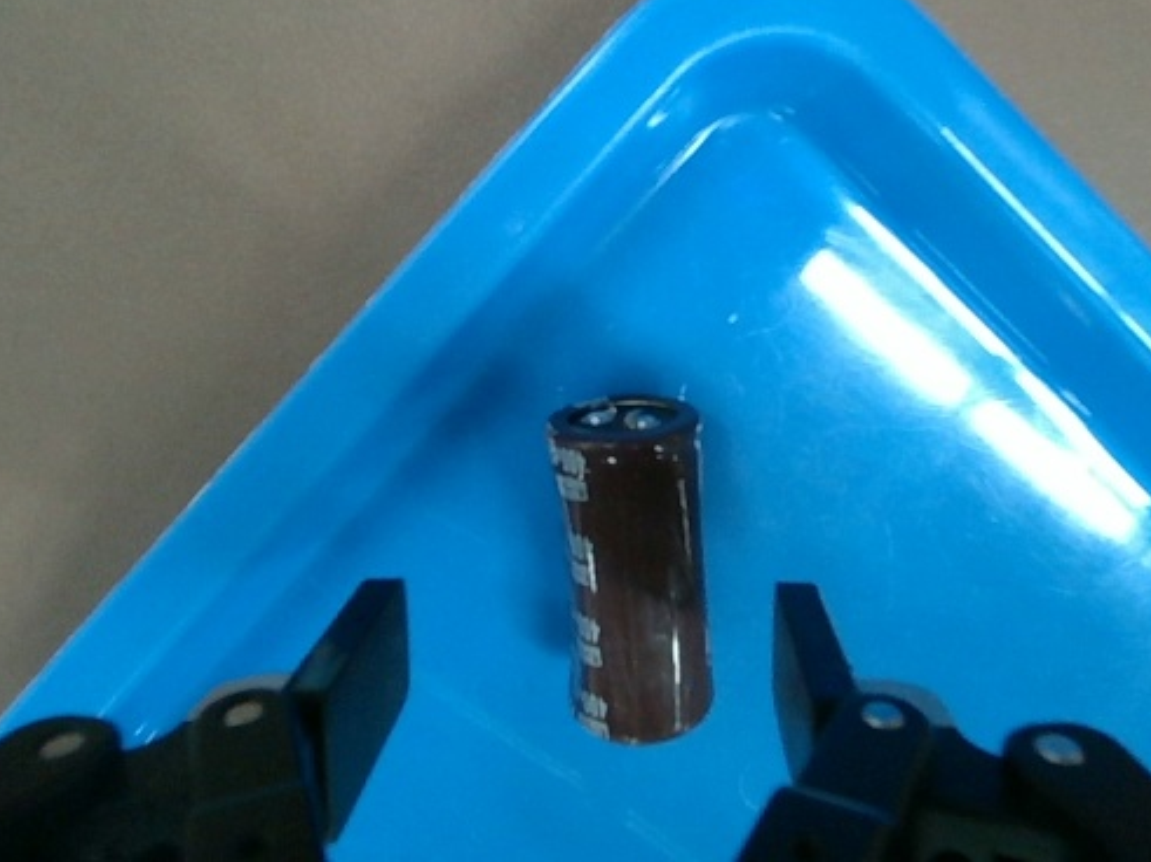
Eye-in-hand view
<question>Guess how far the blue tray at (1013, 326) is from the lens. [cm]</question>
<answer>18.6 cm</answer>
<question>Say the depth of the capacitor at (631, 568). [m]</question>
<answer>0.162 m</answer>
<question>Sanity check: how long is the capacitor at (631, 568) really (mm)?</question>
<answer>65 mm</answer>
